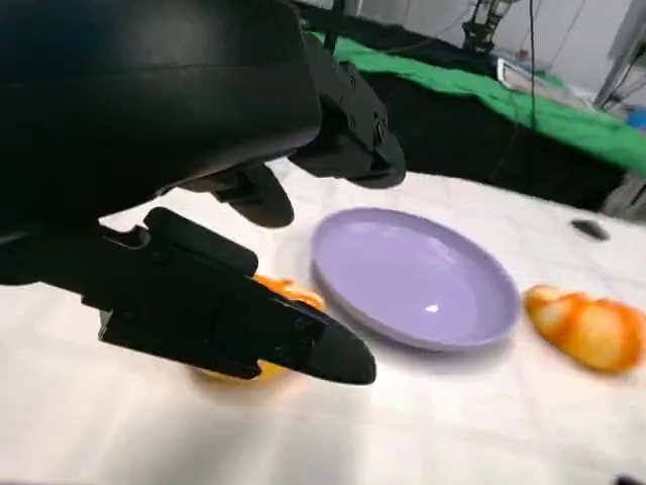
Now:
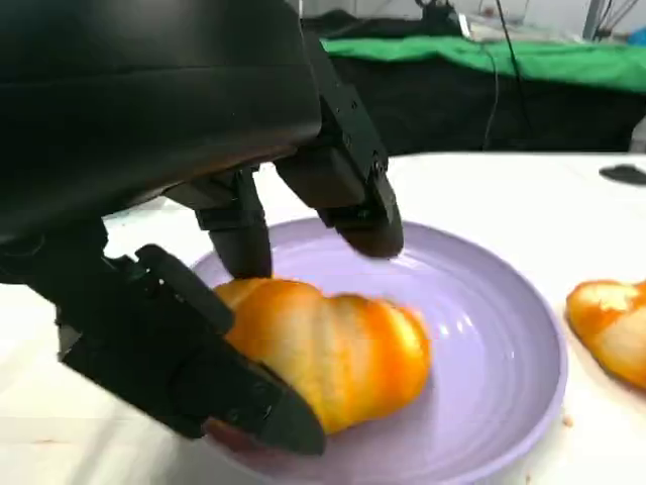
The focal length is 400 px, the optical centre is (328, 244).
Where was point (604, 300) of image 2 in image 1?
[545, 294]
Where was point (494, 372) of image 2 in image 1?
[480, 317]
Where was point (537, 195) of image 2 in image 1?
[524, 227]
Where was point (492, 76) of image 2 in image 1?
[512, 124]
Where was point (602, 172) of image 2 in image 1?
[572, 222]
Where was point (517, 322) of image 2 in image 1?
[497, 296]
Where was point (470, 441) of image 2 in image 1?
[465, 341]
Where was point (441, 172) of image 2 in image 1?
[462, 194]
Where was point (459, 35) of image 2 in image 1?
[495, 78]
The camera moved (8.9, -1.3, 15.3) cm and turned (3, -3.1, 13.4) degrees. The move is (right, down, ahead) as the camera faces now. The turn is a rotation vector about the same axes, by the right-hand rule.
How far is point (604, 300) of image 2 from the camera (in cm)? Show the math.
Match in image 1: (545, 294)
Lens distortion: small
Corrected for the turn = (545, 294) rotated by (-3, 3.1, -13.4) degrees = (583, 261)
Parallax in y = 261 − 300 = -39 px
Pixels from centre = 261 − 244 = 17 px
Depth = (focal length × move down − pixels from centre × move ahead) ÷ parallax = (400 × (-1.3) − 17 × 15.3) ÷ (-39) = (-520 − 260.1) ÷ (-39) = -780.1 ÷ (-39) = 20.0 cm
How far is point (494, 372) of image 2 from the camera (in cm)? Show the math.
Match in image 1: (480, 317)
Lens distortion: small
Corrected for the turn = (480, 317) rotated by (-3, 3.1, -13.4) degrees = (522, 299)
Parallax in y = 299 − 372 = -73 px
Pixels from centre = 299 − 244 = 55 px
Depth = (focal length × move down − pixels from centre × move ahead) ÷ parallax = (400 × (-1.3) − 55 × 15.3) ÷ (-73) = (-520 − 841.5) ÷ (-73) = -1361.5 ÷ (-73) = 18.7 cm
